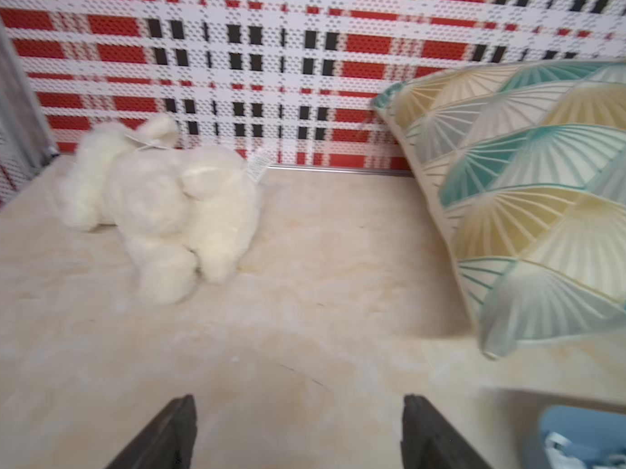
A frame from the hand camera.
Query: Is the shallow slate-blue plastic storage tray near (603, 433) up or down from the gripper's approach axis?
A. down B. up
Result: A
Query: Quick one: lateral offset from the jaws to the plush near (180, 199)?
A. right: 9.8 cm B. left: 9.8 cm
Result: B
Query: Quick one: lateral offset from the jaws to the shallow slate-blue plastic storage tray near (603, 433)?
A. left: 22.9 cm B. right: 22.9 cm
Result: B
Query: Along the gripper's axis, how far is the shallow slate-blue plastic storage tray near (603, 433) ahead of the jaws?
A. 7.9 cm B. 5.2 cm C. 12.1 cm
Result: A
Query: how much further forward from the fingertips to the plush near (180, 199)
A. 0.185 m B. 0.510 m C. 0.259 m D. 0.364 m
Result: A
